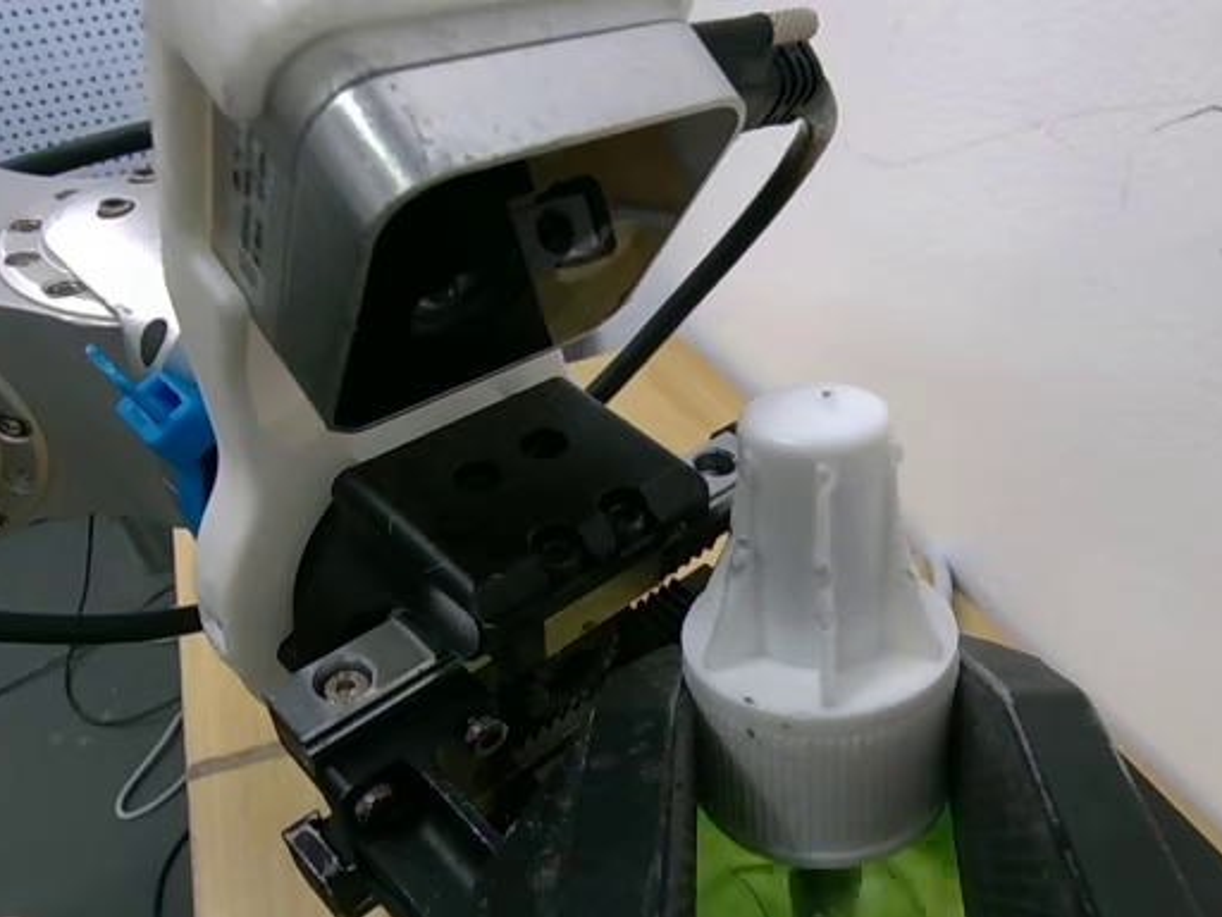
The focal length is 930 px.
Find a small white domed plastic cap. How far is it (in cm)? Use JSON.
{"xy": [817, 643], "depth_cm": 8.1}
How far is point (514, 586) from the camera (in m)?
0.107
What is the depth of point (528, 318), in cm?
11.6
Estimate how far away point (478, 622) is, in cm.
10.5
